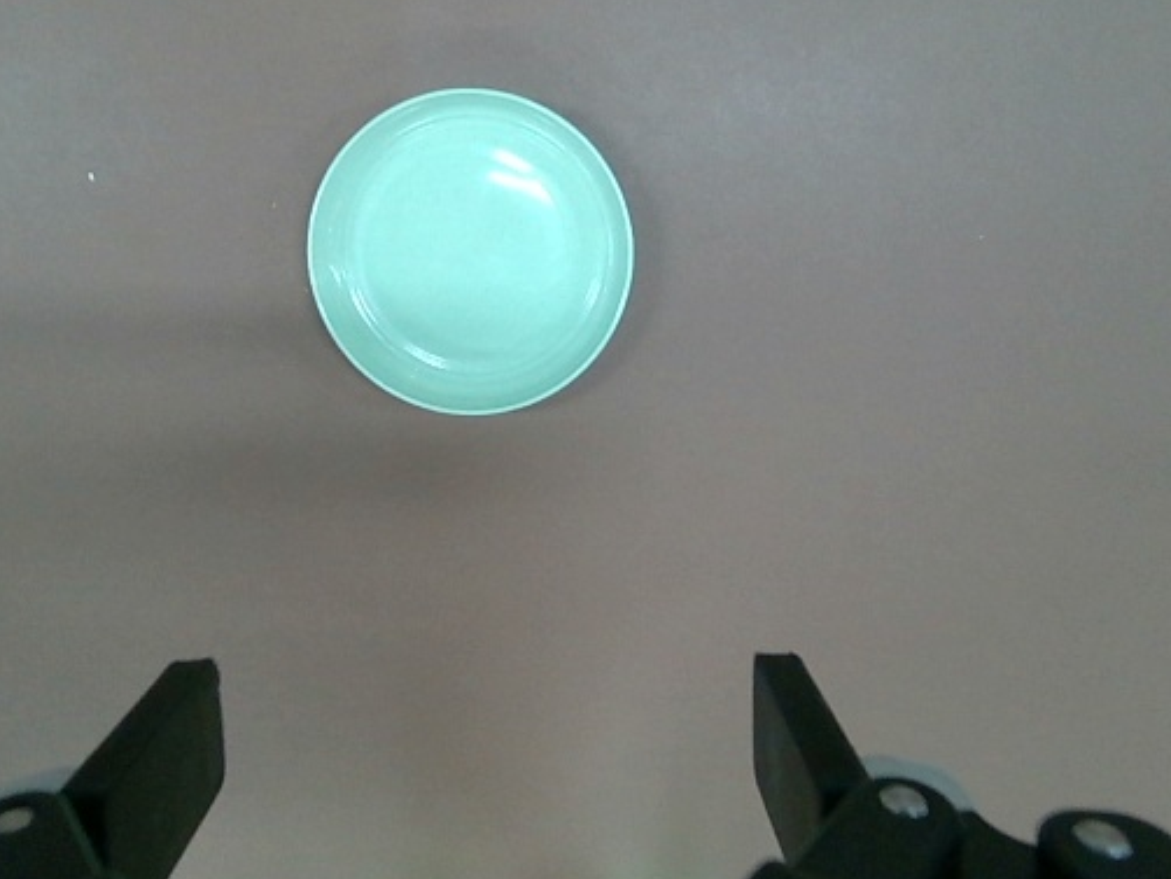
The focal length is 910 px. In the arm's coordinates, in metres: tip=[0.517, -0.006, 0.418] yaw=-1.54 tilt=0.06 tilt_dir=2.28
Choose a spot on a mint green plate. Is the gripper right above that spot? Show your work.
Mint green plate: at (472, 241)
Spot straight below the gripper: (554, 337)
Gap right in the picture ≈ -0.051 m
Gap up in the picture ≈ 0.062 m
Picture right, in the arm's axes = (cos(yaw), sin(yaw)) = (cos(-1.54), sin(-1.54)) = (0.031, -1.000)
Picture up, in the arm's axes = (-sin(yaw), cos(yaw)) = (1.000, 0.031)
Move = gap right × picture right + gap up × picture up = -0.051 × (0.031, -1.000) + 0.062 × (1.000, 0.031) = (0.060, 0.053) m
Target = tip + move = (0.517, -0.006) + (0.060, 0.053) = (0.577, 0.047) m
Distance to move = √(0.060² + 0.053²) = 0.080 m
Lined up (within 0.02 m)? 0.080 ≥ 0.02, so no
